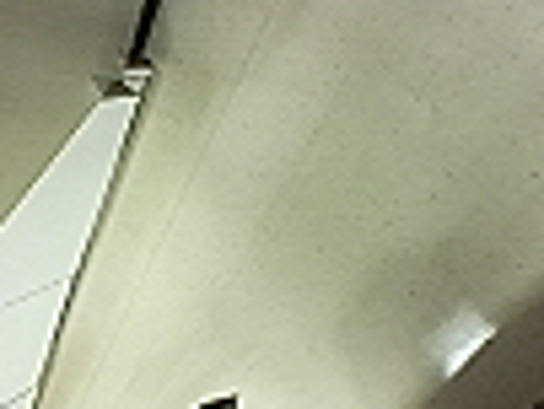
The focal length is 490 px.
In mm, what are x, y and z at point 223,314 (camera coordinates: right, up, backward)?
(-95, -223, -989)

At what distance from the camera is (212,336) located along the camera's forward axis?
1028 millimetres

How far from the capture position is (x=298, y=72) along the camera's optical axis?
746 millimetres

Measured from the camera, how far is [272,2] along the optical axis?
0.743 meters

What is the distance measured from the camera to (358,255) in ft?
2.523

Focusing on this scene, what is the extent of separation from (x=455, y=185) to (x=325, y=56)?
0.881 feet

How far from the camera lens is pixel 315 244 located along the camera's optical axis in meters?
0.813

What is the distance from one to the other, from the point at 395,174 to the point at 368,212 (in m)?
0.075

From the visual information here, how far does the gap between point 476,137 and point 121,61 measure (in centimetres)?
50.7

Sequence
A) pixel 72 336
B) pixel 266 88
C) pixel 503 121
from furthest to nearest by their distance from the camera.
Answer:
pixel 72 336 > pixel 266 88 > pixel 503 121

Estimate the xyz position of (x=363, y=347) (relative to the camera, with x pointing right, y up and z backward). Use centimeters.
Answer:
(15.5, -24.2, -80.6)

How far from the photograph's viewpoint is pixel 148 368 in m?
1.208

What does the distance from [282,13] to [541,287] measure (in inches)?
21.21

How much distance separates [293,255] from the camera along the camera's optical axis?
2.775 ft

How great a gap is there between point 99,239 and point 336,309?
61.7cm

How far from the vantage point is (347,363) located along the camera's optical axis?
835 millimetres

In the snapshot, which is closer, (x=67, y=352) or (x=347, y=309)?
(x=347, y=309)

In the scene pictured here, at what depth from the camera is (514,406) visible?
726 millimetres

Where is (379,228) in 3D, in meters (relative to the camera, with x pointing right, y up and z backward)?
(0.166, -0.037, -0.735)

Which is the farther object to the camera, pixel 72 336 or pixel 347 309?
pixel 72 336

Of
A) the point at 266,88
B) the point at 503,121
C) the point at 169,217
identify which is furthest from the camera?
the point at 169,217

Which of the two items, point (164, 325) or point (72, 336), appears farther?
point (72, 336)

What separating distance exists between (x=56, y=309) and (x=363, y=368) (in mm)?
668
